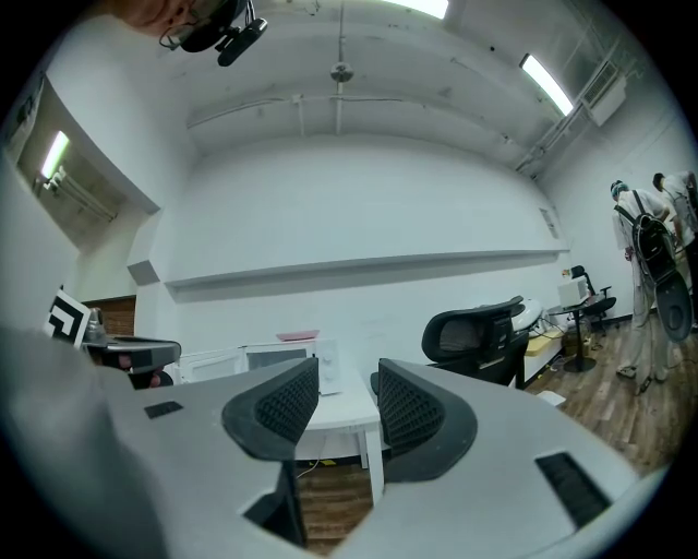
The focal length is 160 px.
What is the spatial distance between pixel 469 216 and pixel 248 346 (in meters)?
2.007

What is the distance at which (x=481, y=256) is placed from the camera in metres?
1.324

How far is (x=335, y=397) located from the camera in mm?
636

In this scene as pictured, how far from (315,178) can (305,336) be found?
128.0 centimetres

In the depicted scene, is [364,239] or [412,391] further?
[364,239]

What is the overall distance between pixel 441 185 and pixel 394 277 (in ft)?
3.713

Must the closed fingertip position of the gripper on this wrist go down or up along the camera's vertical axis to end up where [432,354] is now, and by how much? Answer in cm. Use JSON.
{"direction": "down", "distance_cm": 17.2}

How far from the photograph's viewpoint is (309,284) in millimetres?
1204

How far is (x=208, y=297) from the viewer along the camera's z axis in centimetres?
111.8

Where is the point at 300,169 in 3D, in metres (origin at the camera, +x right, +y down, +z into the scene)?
(-0.428, -0.995, 1.334)

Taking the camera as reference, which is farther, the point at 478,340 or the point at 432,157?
the point at 432,157

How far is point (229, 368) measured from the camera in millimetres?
521

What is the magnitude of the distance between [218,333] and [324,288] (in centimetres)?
91.9

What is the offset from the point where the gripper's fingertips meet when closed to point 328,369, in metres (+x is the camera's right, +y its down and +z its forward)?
(-0.073, 0.360, 0.569)

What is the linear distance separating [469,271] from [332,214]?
1.335m

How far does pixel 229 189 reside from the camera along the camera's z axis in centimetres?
123.3

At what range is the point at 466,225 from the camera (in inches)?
51.03

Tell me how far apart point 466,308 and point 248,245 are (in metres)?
1.833

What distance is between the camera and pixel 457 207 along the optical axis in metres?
1.348

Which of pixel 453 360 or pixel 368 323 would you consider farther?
pixel 368 323

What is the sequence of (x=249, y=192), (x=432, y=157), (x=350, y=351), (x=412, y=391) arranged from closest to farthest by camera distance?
(x=412, y=391), (x=350, y=351), (x=249, y=192), (x=432, y=157)

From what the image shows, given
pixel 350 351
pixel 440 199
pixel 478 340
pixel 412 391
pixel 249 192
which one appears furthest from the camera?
pixel 440 199

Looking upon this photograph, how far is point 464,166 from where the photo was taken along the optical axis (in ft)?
5.202

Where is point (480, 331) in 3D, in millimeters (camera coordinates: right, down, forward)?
(374, 152, 373)

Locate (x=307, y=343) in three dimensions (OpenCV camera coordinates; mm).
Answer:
(-183, 305, 716)

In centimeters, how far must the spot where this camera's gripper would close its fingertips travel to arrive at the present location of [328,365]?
67.1

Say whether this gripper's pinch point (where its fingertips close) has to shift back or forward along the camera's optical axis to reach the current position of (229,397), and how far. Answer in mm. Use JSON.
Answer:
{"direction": "back", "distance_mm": 57}
